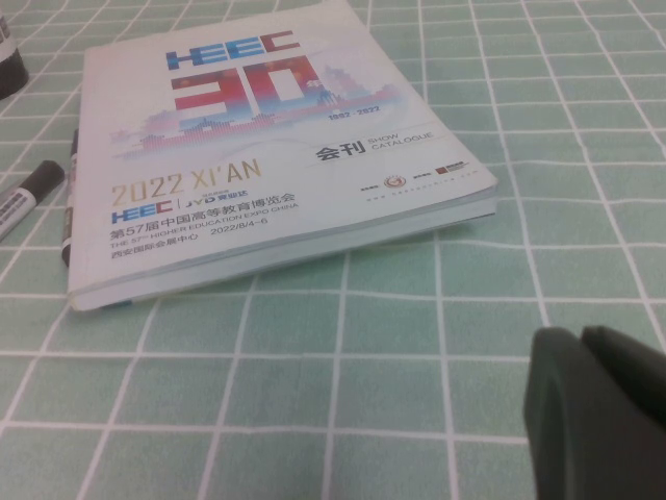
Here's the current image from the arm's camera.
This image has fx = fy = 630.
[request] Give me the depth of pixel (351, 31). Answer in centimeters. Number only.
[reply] 46.0
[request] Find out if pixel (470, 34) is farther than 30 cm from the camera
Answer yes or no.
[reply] yes
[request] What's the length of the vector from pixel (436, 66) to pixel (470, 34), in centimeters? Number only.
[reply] 6.3
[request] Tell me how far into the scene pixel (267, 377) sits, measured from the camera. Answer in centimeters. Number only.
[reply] 26.4
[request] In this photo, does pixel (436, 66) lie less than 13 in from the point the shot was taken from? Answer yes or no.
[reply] no
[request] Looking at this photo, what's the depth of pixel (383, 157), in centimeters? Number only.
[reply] 33.8
